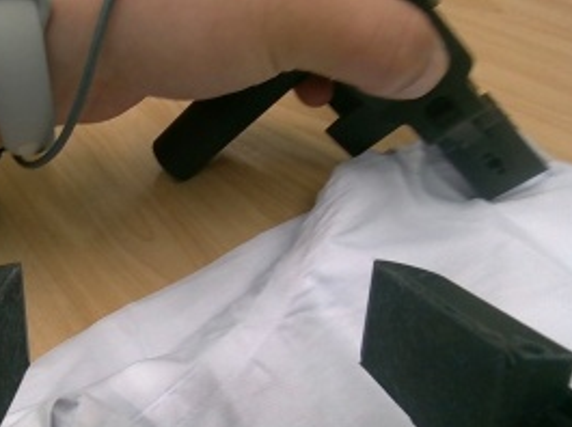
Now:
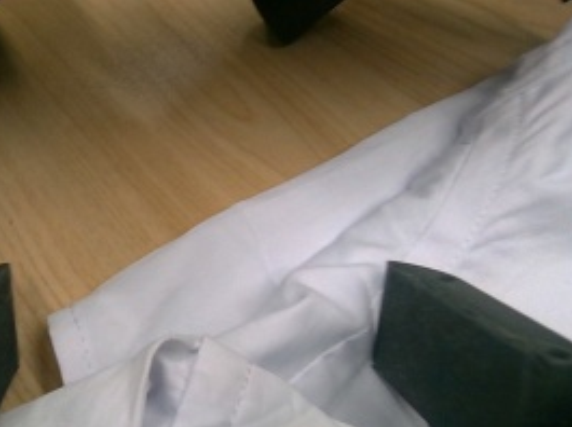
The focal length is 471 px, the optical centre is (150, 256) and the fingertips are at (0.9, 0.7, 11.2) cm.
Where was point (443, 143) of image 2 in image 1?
[278, 253]
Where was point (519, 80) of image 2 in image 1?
[315, 207]
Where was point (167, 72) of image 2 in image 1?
[97, 204]
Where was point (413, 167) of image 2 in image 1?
[257, 271]
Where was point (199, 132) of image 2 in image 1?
[114, 250]
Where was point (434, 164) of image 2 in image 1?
[269, 269]
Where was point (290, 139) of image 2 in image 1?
[177, 253]
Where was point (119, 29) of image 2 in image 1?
[68, 173]
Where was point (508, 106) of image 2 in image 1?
[308, 225]
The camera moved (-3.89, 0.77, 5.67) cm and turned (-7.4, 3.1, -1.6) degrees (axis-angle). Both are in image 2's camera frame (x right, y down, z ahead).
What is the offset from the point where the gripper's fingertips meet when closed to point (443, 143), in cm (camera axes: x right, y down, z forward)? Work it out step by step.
Match in image 1: (278, 253)
Lens distortion: small
Corrected for the turn = (278, 253) rotated by (7.4, -3.1, 1.6) degrees = (253, 195)
Parallax in x = 253 - 443 = -190 px
Pixels from centre = 253 - 150 = 103 px
Depth = (focal length · move right - pixels from centre · move ahead) / parallax = (471 · (-3.89) - 103 · 5.67) / (-190) = (-1832.19 - 584.01) / (-190) = -2416.2 / (-190) = 12.7 cm
Right of the camera = (x - centre x) · depth / focal length = (443 - 150) · 12.7 / 471 = 7.9 cm
Down from the camera = (y - centre y) · depth / focal length = (143 - 256) · 12.7 / 471 = -3.0 cm
From the fingertips = (right, down, depth) - fingertips = (7.9, -3.0, 12.7) - (0.9, 0.7, 11.2) = (7.0, -3.7, 1.5) cm
Would closing now pinch that exact spot? no
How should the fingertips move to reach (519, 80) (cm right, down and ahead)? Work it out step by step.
Match in image 1: (315, 207)
Lens distortion: small
Corrected for the turn = (315, 207) rotated by (7.4, -3.1, 1.6) degrees = (292, 150)
Parallax in x = 292 - 519 = -227 px
Pixels from centre = 292 - 150 = 142 px
Depth = (focal length · move right - pixels from centre · move ahead) / parallax = (471 · (-3.89) - 142 · 5.67) / (-227) = (-1832.19 - 805.14) / (-227) = -2637.33 / (-227) = 11.6 cm
Right of the camera = (x - centre x) · depth / focal length = (519 - 150) · 11.6 / 471 = 9.1 cm
Down from the camera = (y - centre y) · depth / focal length = (80 - 256) · 11.6 / 471 = -4.3 cm
From the fingertips = (right, down, depth) - fingertips = (9.1, -4.3, 11.6) - (0.9, 0.7, 11.2) = (8.2, -5.0, 0.4) cm
Would closing now pinch that exact spot? no
